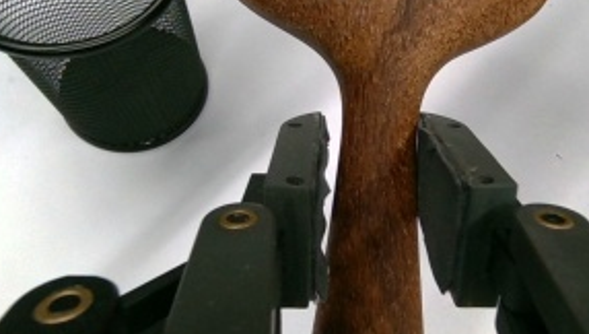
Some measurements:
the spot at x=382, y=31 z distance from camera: 9.5 cm.
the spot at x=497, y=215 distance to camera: 7.5 cm.
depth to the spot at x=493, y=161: 8.2 cm.
